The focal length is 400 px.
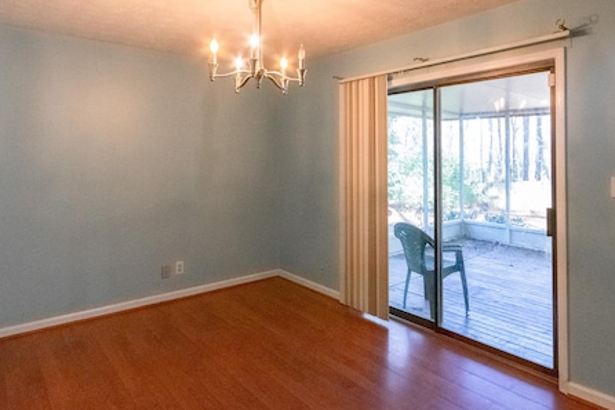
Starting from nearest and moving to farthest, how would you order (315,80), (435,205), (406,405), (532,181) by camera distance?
(406,405) < (532,181) < (435,205) < (315,80)

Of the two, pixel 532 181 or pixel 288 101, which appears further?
pixel 288 101

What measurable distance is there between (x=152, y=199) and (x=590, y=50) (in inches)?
140

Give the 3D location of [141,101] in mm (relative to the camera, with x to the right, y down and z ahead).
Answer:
(-1537, -962, 3641)

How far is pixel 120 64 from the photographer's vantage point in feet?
11.5

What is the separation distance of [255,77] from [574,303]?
2.28m

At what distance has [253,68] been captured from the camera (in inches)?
79.9

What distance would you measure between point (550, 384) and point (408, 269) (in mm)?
1351

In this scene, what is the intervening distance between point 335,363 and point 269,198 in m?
2.26

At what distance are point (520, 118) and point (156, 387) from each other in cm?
300

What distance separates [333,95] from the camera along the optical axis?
3931 mm

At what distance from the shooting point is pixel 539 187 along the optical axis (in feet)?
8.90

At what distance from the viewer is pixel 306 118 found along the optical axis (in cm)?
423

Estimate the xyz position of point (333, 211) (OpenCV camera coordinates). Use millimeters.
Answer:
(258, 63, 4044)

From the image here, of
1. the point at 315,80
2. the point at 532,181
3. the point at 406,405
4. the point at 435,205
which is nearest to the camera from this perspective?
the point at 406,405

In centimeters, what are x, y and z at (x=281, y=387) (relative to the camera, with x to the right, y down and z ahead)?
(-16, 111, 251)

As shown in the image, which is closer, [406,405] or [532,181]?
[406,405]

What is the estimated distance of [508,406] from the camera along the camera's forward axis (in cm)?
233

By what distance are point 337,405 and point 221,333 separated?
4.19ft

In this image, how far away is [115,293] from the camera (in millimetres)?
3677

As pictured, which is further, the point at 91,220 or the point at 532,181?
the point at 91,220

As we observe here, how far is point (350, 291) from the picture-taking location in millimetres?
3749

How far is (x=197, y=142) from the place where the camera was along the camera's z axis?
159 inches
